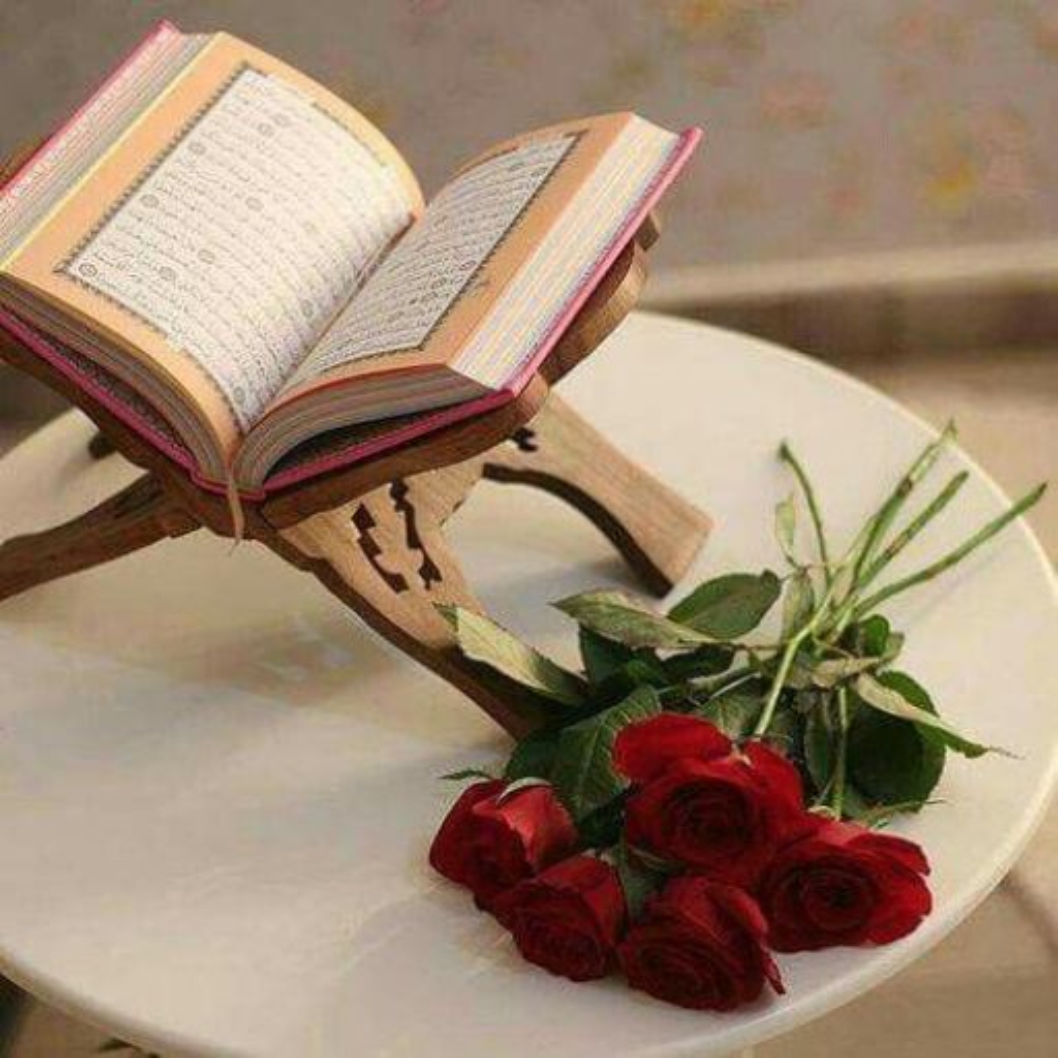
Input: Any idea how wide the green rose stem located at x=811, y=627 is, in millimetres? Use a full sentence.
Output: Width-wise, the green rose stem located at x=811, y=627 comes in at 5 millimetres.
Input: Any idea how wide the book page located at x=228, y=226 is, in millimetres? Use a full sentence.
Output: Width-wise, the book page located at x=228, y=226 comes in at 134 millimetres.
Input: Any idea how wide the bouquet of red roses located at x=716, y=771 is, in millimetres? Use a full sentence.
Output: Width-wise, the bouquet of red roses located at x=716, y=771 comes in at 161 millimetres.
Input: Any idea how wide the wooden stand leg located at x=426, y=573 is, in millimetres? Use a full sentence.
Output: Width-wise, the wooden stand leg located at x=426, y=573 comes in at 144 millimetres.
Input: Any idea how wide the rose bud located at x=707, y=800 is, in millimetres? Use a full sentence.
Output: Width-wise, the rose bud located at x=707, y=800 comes in at 68 millimetres.
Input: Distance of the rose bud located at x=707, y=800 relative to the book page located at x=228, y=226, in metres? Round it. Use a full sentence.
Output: The book page located at x=228, y=226 and the rose bud located at x=707, y=800 sit about 0.32 metres from each other.
